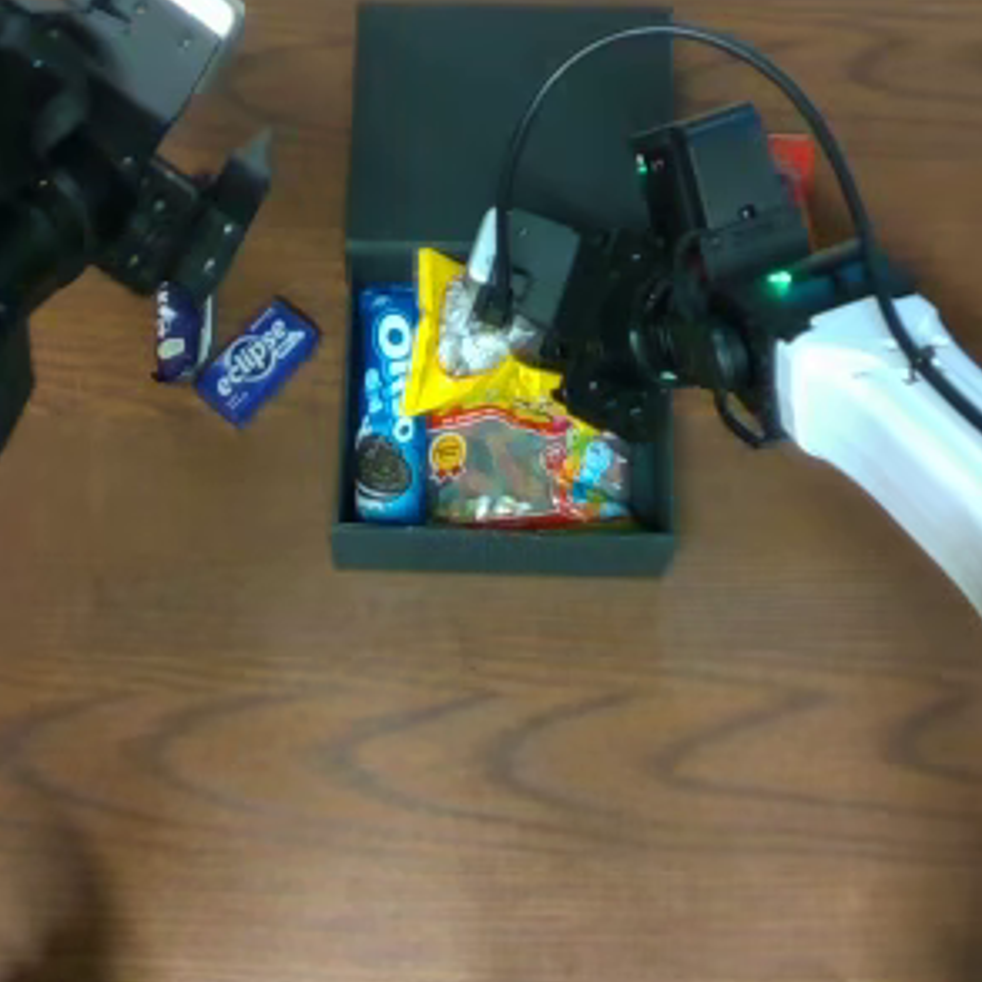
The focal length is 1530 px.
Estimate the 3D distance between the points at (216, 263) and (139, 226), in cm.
3.9
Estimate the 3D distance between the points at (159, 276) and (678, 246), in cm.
24.1
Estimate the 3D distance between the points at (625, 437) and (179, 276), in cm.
26.1
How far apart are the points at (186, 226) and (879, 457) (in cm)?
28.9
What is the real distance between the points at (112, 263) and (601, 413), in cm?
27.2
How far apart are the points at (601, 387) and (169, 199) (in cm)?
26.9
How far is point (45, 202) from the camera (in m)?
0.57
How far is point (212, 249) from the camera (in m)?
0.65
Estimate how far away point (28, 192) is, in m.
0.58
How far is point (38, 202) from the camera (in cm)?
57.8
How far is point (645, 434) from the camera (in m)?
0.81
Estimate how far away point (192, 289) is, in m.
0.66
